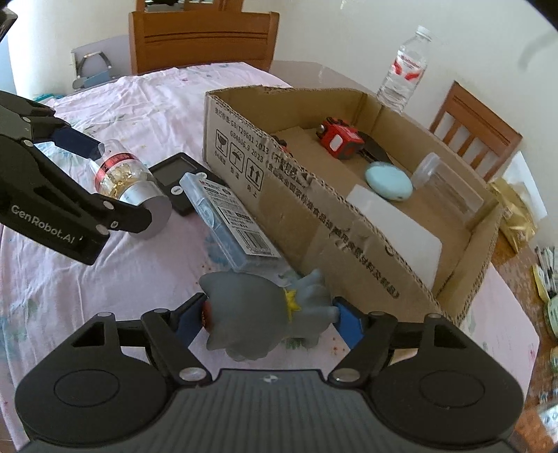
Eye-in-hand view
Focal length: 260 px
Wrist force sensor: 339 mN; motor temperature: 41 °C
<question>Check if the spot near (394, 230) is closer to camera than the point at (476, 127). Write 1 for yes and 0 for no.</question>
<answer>1</answer>
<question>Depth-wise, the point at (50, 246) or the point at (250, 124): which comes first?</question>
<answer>The point at (50, 246).</answer>
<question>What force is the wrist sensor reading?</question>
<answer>The wrist force sensor reads 339 mN.</answer>
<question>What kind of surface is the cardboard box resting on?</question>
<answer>It is resting on a table covered with a light, patterned cloth.</answer>
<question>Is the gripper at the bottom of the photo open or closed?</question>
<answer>Closed around an object</answer>
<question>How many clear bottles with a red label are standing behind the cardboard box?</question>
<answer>There is one clear bottle with a red label behind the box.</answer>
